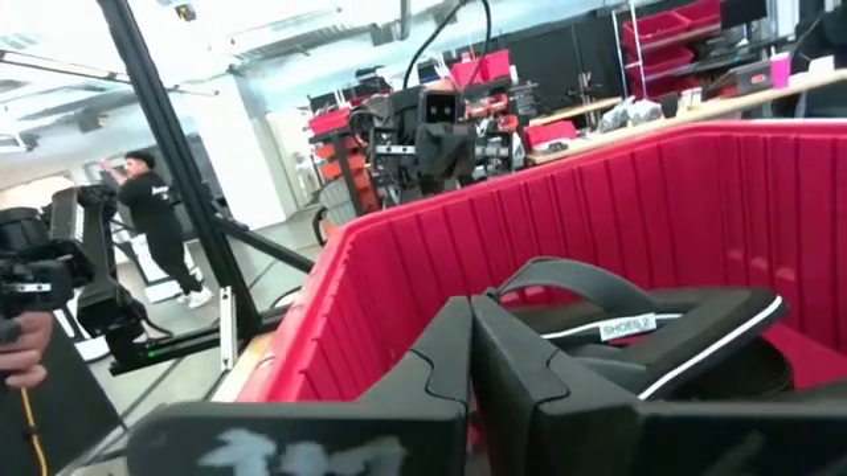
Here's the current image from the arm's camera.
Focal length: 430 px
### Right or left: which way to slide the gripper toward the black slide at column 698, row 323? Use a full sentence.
With the gripper as reference, the black slide at column 698, row 323 sits to the right.

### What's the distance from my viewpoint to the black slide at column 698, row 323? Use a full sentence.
The picture puts the black slide at column 698, row 323 at a depth of 27.6 centimeters.

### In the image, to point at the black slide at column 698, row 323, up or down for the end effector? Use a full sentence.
Pointing the TCP at the black slide at column 698, row 323 means moving it in the image down.

